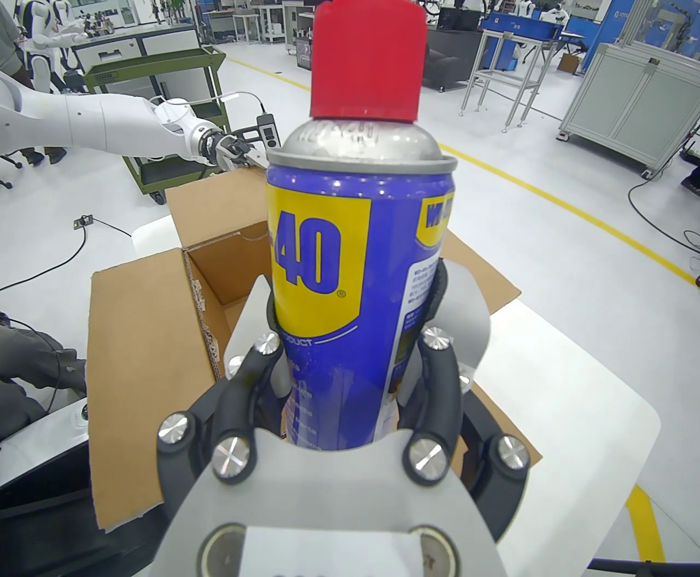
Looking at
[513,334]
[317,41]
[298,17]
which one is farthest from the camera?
[298,17]

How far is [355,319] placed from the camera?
8.4cm

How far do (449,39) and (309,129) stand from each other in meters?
4.754

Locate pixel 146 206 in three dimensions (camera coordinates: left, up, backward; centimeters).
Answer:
(121.7, 45.4, -159.4)

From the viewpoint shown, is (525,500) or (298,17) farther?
(298,17)

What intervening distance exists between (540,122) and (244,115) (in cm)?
338.6

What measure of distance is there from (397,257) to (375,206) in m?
0.017

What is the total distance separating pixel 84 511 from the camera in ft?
1.642

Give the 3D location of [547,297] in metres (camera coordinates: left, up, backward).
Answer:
(-1.109, -0.100, -1.332)

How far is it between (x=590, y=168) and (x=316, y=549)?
3394mm

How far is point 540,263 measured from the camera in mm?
1489

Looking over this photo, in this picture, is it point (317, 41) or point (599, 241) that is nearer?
point (317, 41)

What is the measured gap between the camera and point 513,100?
328.7cm

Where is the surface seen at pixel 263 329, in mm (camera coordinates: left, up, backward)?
(29, -19, -96)

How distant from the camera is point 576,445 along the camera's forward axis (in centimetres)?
35.1

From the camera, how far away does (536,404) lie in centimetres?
38.9

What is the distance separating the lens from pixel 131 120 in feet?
1.406

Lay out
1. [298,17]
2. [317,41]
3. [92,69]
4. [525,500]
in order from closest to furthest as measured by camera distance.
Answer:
[317,41], [525,500], [92,69], [298,17]

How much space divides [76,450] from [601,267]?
2.433 m

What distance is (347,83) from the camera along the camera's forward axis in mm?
70

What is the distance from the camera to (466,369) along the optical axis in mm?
86

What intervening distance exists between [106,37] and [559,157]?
358.3 centimetres

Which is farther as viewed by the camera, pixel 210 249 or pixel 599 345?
pixel 599 345
